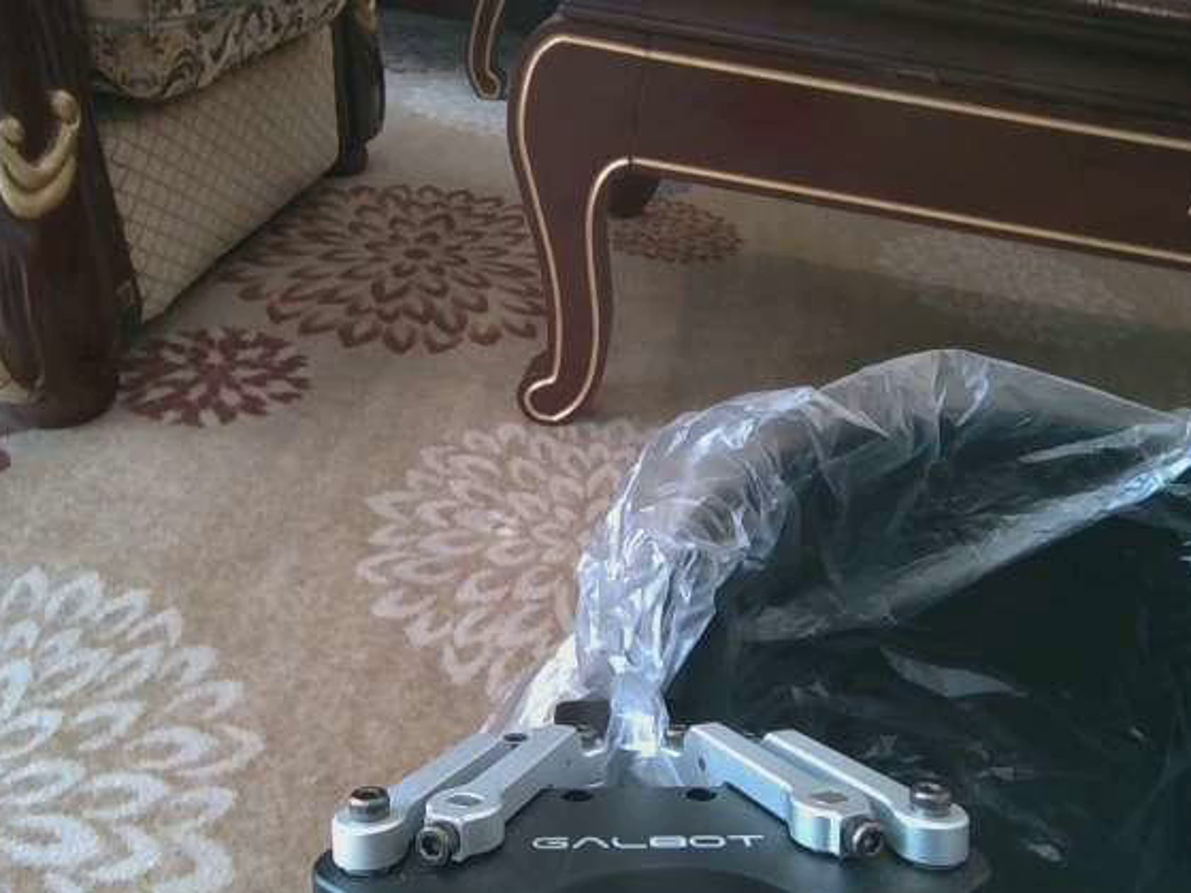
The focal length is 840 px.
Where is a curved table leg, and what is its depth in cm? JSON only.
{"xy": [576, 90], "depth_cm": 75.9}
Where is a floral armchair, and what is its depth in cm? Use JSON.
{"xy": [88, 148], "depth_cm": 79.0}
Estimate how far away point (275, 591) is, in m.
0.75
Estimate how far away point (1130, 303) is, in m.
1.50
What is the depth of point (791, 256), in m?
1.47
